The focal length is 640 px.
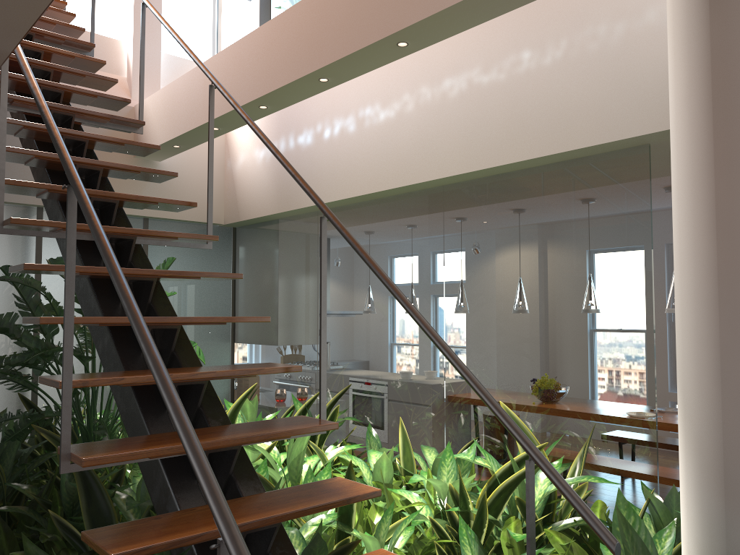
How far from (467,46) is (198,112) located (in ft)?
5.69

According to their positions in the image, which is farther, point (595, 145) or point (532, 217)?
point (532, 217)

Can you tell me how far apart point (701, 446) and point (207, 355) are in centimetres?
421

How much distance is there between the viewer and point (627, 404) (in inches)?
111

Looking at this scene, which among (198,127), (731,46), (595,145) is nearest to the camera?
(731,46)

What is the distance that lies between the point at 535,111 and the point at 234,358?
3357 millimetres

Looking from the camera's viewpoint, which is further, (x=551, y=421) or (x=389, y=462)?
(x=551, y=421)

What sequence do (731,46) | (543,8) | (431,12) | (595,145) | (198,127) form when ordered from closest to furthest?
(731,46) → (431,12) → (595,145) → (543,8) → (198,127)

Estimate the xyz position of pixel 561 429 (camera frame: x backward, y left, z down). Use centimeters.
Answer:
(-305, -91, 72)

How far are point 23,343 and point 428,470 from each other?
2138 mm

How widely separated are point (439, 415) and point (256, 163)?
2464 mm

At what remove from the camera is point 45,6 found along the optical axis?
1558 mm

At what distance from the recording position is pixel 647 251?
277 centimetres

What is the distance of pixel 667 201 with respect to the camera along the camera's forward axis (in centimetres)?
567

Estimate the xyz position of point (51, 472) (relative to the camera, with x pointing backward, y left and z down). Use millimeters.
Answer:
(-3176, 1578, 969)

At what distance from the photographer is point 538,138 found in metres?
3.04

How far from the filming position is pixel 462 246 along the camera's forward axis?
3.55m

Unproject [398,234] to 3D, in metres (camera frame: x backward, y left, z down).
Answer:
(-3.95, -0.18, -0.26)

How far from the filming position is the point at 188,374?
1899 mm

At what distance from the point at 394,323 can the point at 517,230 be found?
1.03m

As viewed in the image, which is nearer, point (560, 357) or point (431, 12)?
point (431, 12)

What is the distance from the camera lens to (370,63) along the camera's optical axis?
9.93 feet

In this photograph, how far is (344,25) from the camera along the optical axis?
2.95m
